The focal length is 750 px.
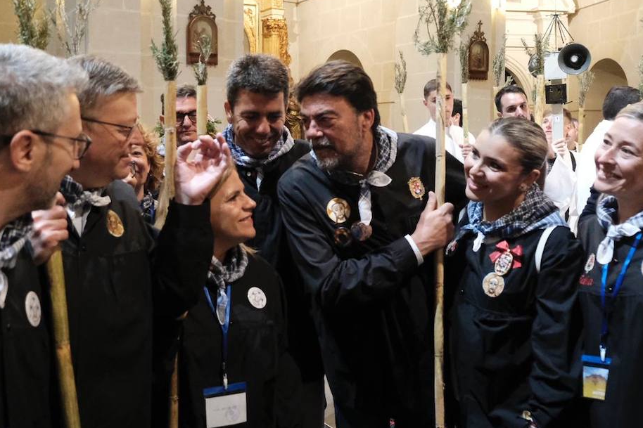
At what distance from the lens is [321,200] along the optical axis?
281 cm

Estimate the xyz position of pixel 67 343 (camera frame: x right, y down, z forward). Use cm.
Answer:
(-63, 32, 184)

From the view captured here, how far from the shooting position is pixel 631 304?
94.4 inches

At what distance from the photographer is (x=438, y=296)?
9.07 feet

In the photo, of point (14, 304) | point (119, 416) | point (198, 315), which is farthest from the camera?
point (198, 315)

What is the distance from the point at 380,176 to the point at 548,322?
786 millimetres

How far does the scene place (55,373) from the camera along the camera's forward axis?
6.08 feet

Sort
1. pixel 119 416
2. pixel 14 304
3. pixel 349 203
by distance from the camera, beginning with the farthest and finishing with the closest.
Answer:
1. pixel 349 203
2. pixel 119 416
3. pixel 14 304

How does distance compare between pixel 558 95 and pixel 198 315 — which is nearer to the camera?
pixel 198 315

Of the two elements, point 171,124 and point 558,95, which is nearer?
point 171,124

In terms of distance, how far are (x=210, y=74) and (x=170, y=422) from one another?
6.70 m

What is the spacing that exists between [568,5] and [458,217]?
13806 mm

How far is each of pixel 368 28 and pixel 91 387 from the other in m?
11.1

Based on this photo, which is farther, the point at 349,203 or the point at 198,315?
the point at 349,203

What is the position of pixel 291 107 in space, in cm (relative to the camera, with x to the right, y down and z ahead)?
(-31, -111, 777)

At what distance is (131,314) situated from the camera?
2049 millimetres

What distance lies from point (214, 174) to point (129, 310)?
17.6 inches

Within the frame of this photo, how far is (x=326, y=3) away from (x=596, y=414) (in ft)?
39.7

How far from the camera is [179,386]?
7.74ft

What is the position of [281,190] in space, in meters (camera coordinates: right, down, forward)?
(-0.15, -0.09, 2.89)

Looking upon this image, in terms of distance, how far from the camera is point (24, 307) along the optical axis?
5.32 feet

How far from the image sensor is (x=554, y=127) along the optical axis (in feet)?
20.3

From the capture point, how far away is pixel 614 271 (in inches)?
97.3
